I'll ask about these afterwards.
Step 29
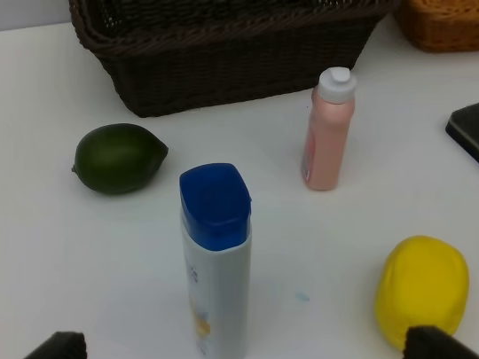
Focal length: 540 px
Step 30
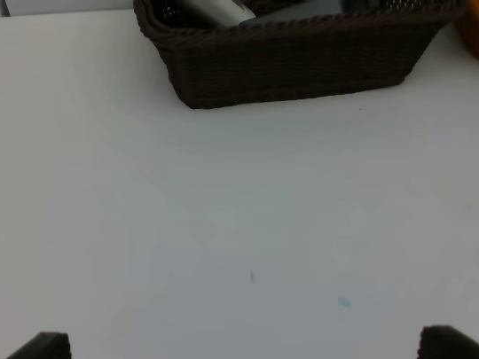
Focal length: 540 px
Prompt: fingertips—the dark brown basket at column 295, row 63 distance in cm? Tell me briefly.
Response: 42.3 cm in a straight line.

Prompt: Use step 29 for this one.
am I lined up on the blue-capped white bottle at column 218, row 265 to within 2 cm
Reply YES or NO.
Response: NO

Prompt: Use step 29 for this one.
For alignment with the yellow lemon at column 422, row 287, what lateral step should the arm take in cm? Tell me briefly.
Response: Close to 12.7 cm right.

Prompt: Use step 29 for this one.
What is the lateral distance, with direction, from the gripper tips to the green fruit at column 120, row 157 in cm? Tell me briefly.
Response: For the green fruit at column 120, row 157: 9.2 cm left.

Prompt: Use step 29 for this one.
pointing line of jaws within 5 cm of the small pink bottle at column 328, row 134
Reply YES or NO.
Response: NO

